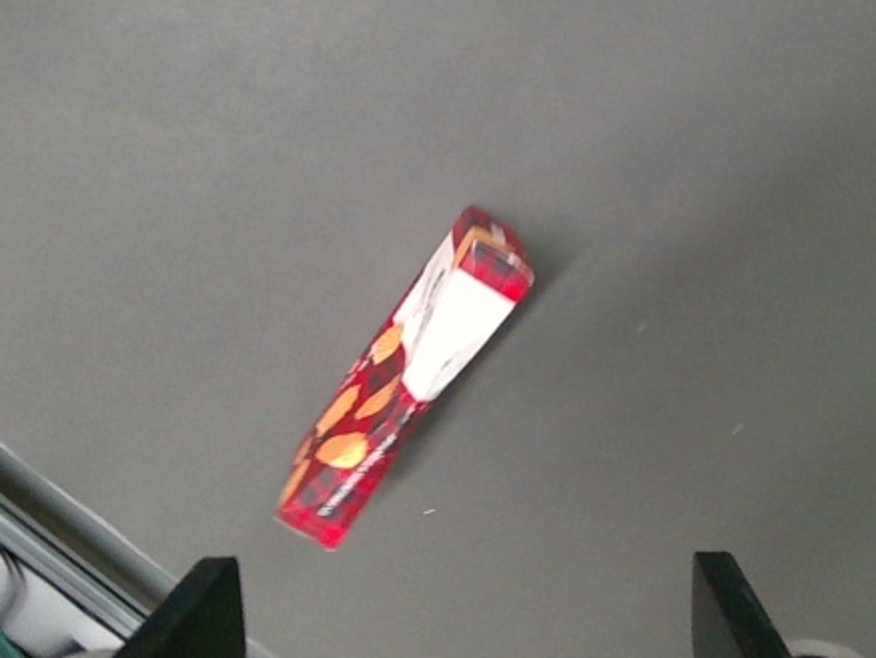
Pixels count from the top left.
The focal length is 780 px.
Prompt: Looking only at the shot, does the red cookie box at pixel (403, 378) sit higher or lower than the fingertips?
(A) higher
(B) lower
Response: (A) higher

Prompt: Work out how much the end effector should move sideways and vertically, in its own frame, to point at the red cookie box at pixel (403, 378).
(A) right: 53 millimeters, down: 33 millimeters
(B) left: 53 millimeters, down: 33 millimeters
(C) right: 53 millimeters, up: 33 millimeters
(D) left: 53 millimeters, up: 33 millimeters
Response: (B) left: 53 millimeters, down: 33 millimeters

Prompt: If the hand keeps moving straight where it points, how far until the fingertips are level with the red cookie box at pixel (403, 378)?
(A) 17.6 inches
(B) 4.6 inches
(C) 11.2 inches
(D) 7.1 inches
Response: (C) 11.2 inches

